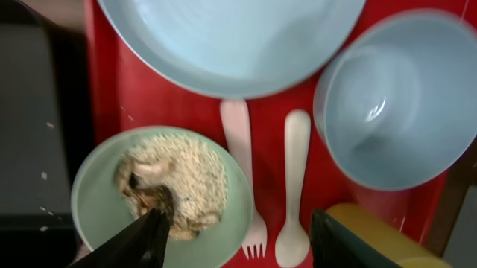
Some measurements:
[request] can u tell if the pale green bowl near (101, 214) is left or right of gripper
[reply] left
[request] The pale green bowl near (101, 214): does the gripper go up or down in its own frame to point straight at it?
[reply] down
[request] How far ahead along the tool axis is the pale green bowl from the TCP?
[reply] approximately 2.4 in
